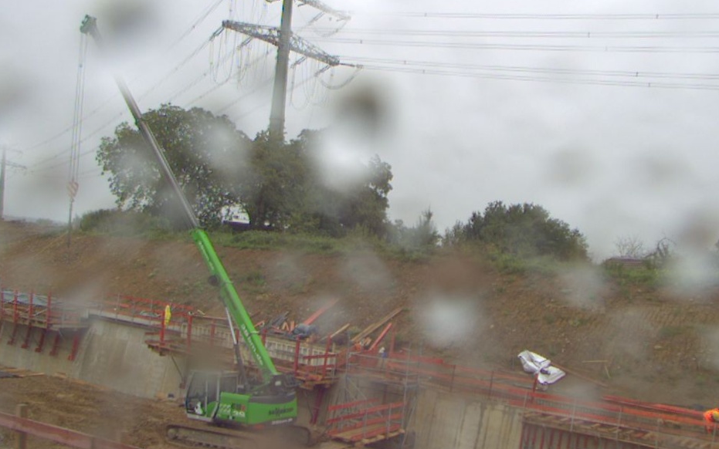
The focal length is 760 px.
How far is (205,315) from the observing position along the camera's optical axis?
45.9m

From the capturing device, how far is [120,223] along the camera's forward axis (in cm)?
7011

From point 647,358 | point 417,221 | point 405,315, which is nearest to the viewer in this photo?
point 647,358

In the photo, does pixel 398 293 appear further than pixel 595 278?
Yes

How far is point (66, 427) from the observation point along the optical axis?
28110mm

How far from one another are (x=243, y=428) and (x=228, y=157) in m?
51.0

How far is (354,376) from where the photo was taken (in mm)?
33174

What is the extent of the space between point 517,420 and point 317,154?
2104 inches

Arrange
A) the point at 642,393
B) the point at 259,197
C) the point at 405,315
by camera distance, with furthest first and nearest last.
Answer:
1. the point at 259,197
2. the point at 405,315
3. the point at 642,393

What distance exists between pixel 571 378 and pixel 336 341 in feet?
41.7

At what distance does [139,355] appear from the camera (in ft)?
145

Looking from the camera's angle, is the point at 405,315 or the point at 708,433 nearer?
the point at 708,433

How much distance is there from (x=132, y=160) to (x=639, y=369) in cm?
6219

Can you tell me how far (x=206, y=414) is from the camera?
27.6 m

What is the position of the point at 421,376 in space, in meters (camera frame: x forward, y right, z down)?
(34.28, 2.83, 6.68)

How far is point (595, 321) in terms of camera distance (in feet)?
118

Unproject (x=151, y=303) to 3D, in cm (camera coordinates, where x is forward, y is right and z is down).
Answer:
(4976, -1359, 497)

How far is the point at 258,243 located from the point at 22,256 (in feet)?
84.0

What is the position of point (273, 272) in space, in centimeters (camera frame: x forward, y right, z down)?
(5072, -573, 308)

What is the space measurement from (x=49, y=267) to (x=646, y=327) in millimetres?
48051

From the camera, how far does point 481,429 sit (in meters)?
31.0

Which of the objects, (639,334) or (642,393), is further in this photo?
(639,334)

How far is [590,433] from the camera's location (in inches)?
1093
